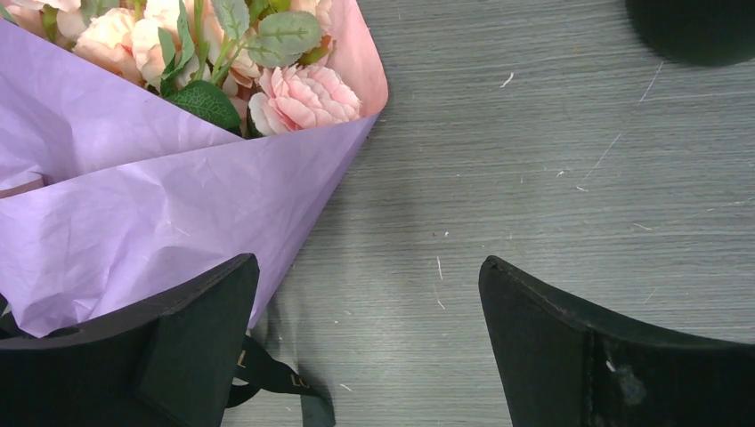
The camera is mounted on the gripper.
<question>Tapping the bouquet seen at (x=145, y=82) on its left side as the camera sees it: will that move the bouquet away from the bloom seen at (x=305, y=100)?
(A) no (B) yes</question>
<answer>(A)</answer>
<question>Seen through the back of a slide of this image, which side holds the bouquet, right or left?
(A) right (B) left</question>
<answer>(A)</answer>
